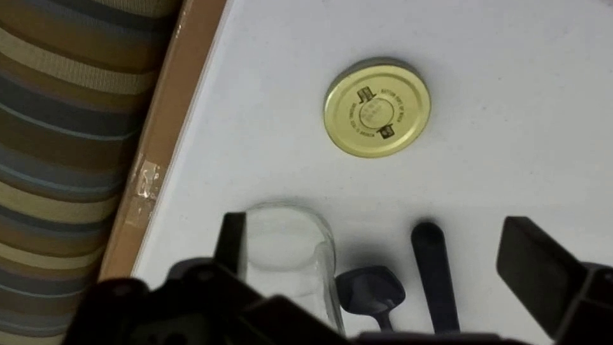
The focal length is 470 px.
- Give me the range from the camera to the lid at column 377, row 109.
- 30.1 centimeters
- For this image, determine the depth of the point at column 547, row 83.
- 30.2 centimeters
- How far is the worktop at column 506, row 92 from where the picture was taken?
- 30.4 centimeters
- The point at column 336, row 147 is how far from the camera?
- 32.2 centimeters
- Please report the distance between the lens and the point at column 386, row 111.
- 30.1 centimeters
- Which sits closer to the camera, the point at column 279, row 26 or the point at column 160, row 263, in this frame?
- The point at column 279, row 26
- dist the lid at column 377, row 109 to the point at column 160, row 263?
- 21.4 centimeters
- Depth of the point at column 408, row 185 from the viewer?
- 34.3 centimeters
